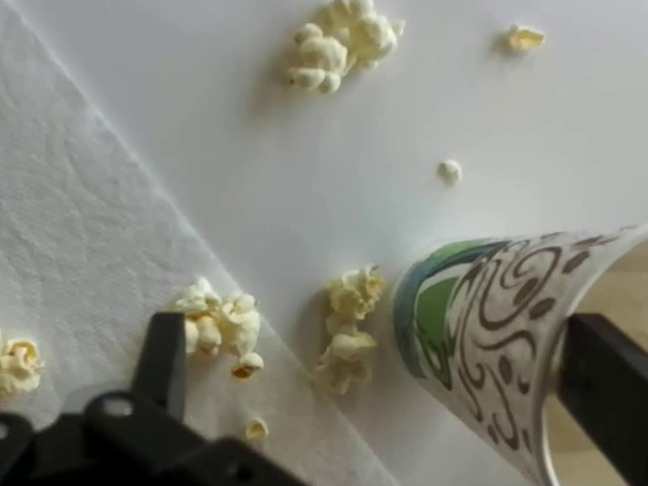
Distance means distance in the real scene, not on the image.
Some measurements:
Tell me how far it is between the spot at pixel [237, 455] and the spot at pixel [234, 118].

15.4 centimeters

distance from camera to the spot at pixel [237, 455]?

9.4 centimeters

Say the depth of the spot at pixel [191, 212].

22.8 centimeters

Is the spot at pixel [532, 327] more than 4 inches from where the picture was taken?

yes

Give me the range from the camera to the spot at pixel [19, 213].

20.2 centimeters

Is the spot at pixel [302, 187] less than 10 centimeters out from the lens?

no

